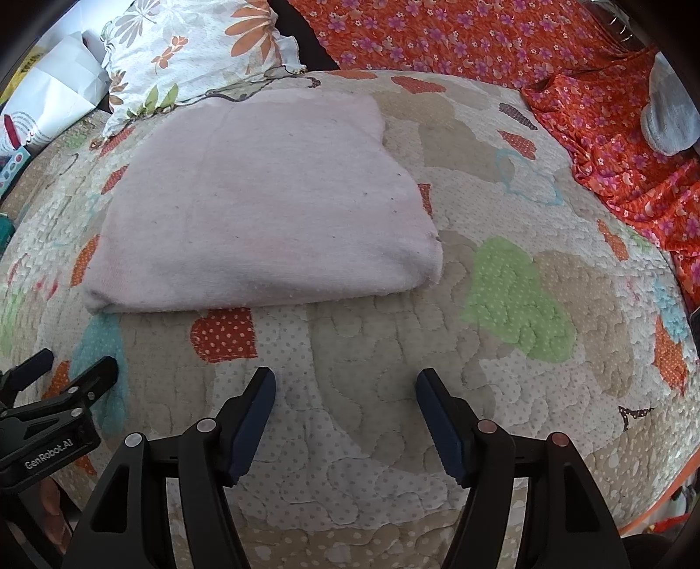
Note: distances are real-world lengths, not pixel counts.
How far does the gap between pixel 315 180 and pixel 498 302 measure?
5.21 inches

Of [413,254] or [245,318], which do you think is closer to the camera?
[413,254]

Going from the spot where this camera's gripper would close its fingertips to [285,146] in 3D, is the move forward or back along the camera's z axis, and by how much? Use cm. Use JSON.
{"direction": "forward", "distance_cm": 2.7}

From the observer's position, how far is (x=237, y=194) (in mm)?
138

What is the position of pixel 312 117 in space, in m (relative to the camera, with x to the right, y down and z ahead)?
(-0.026, -0.142, 0.172)

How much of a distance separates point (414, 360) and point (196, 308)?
11.7 centimetres

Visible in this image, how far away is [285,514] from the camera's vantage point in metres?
0.092

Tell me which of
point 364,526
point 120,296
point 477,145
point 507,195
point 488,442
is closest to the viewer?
point 488,442

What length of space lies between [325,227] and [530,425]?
15.2cm

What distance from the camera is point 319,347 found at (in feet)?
0.439

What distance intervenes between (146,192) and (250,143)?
8.2 cm

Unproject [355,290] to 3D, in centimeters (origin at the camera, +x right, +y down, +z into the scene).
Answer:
(0.4, -0.5, 12.5)

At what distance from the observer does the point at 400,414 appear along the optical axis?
11.7cm

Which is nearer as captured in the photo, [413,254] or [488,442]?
[488,442]

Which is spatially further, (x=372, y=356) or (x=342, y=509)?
(x=372, y=356)

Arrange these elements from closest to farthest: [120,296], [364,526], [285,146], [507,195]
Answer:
[364,526], [120,296], [285,146], [507,195]

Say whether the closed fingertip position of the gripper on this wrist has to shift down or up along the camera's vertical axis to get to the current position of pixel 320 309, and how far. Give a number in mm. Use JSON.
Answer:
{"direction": "up", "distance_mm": 32}

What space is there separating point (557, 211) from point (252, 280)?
0.936ft

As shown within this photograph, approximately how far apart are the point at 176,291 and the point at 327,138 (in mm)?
135

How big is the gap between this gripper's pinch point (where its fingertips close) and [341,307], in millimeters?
37

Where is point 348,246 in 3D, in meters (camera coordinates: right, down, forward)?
(0.001, -0.025, 0.123)

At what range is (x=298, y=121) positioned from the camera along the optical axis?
0.170 metres

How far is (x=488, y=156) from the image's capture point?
23.3 cm

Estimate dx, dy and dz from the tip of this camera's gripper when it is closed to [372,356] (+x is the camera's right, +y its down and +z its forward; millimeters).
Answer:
(12, -9, 2)

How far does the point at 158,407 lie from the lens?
112mm

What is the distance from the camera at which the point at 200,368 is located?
12.4cm

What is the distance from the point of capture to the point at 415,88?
30.4 centimetres
